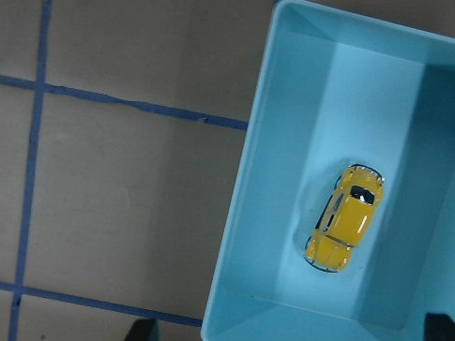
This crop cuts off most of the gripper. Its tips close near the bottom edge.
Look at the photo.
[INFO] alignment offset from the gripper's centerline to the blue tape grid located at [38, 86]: left: 0.25 meters, then up: 0.11 meters
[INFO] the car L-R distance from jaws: right: 0.08 meters
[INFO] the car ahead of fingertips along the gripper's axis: 0.29 meters
